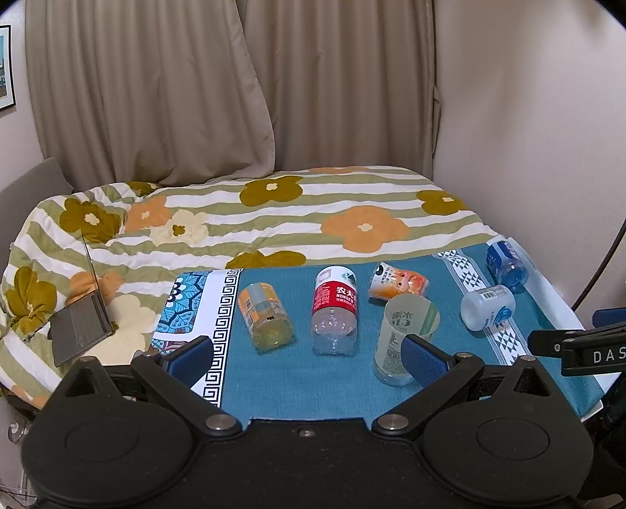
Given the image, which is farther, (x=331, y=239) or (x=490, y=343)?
(x=331, y=239)

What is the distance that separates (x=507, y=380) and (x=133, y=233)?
1246 millimetres

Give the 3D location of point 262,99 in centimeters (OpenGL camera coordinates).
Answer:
(-20.2, 76.4, -113.0)

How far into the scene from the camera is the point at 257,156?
4.373ft

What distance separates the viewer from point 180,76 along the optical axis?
105.6 centimetres

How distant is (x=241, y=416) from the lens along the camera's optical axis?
1.035 ft

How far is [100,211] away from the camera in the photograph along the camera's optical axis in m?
1.076

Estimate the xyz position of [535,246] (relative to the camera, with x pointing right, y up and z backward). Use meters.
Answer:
(0.835, 0.091, -0.828)

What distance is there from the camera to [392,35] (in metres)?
1.072

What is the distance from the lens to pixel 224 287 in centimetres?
49.5

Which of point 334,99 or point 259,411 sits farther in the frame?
point 334,99

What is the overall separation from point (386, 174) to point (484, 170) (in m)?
0.479

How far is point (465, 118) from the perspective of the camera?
1071 mm

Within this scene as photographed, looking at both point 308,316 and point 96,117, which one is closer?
point 308,316

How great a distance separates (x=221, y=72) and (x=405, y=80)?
929 millimetres

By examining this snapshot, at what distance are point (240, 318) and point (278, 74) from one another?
1260 mm

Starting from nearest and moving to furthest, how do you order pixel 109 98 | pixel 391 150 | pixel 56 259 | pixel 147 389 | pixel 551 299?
pixel 147 389 < pixel 551 299 < pixel 56 259 < pixel 109 98 < pixel 391 150

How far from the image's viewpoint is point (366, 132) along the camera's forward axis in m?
1.424

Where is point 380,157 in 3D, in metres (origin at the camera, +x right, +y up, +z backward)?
(0.408, 0.638, -1.515)

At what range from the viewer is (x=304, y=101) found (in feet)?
4.207

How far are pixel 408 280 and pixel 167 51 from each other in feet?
4.682

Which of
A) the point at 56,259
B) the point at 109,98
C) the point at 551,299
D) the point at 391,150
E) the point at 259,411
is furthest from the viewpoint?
the point at 391,150

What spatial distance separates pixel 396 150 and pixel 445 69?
565 millimetres
